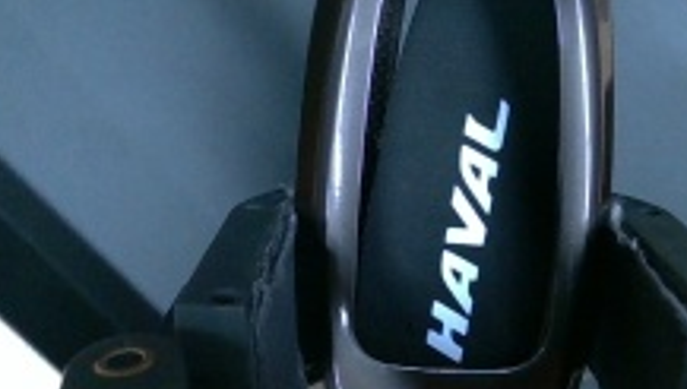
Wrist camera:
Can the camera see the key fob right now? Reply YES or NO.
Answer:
YES
